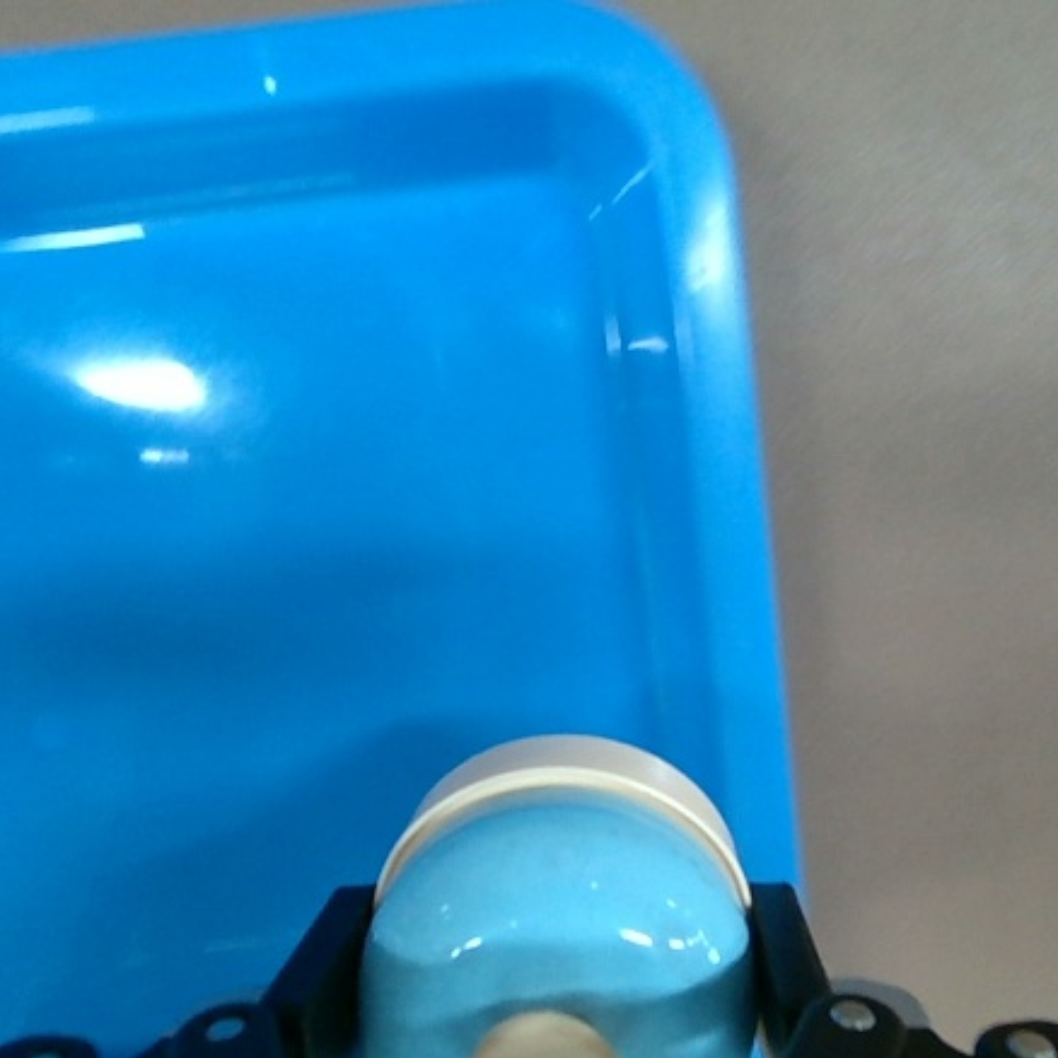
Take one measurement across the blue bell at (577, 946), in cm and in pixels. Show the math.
Physical size ~ 5.3 cm
Opposite edges: (365, 946), (752, 946)
Size in pixels = 752 - 365 = 387 px
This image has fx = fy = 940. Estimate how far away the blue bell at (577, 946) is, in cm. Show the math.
Distance = focal length * physical size / size in pixels = 940 * 5.3 / 387 = 12.9 cm
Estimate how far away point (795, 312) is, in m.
0.21
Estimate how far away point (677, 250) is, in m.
0.17
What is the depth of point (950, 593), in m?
0.22
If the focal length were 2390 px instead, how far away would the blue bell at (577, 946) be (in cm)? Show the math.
Distance = focal length * physical size / size in pixels = 2390 * 5.3 / 387 = 32.7 cm
